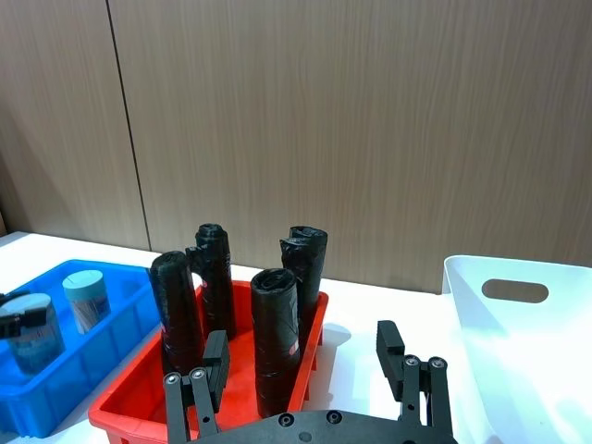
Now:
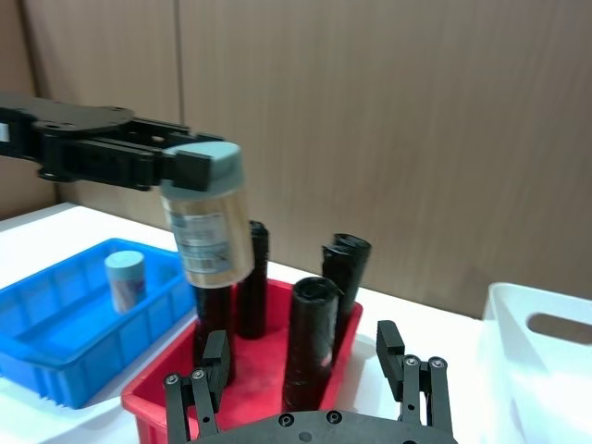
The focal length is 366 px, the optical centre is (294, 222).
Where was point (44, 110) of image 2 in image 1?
out of view
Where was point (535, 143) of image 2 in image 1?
[469, 122]
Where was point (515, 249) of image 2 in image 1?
[464, 223]
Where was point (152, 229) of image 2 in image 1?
[110, 248]
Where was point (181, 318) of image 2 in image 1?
[150, 330]
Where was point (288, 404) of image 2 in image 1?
[262, 398]
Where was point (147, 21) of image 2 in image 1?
[82, 35]
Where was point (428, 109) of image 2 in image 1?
[369, 99]
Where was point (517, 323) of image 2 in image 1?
[473, 291]
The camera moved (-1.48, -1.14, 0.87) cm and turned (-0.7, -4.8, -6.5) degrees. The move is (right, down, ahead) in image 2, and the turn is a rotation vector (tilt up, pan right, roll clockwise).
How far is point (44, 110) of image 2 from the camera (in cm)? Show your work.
In image 1: out of view, so can't triangulate
Depth ≈ 18.8 cm
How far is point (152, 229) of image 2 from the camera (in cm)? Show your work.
In image 1: (110, 248)
Lens distortion: small
With the camera's turn undone = (110, 248) rotated by (0.7, 4.8, 6.5) degrees = (146, 224)
Shift in x = 146 - 152 = -6 px, too small to triangulate
Depth ≈ 79.7 cm
